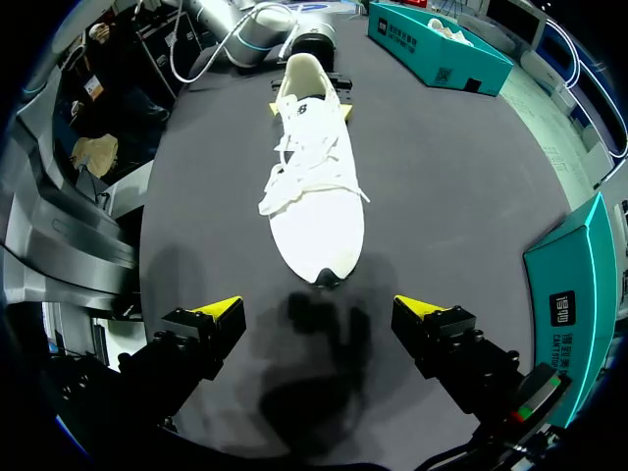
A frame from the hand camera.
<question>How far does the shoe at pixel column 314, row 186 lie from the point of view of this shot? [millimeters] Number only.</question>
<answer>186</answer>
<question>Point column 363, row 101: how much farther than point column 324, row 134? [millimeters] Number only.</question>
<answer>129</answer>
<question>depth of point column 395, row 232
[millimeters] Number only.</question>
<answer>242</answer>
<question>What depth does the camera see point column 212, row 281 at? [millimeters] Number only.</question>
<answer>234</answer>
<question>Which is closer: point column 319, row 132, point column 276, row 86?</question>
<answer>point column 319, row 132</answer>
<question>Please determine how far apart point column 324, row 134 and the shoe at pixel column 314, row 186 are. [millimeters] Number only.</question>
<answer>60</answer>
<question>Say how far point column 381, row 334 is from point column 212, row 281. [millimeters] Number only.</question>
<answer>214</answer>
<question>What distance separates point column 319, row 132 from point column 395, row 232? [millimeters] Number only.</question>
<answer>146</answer>
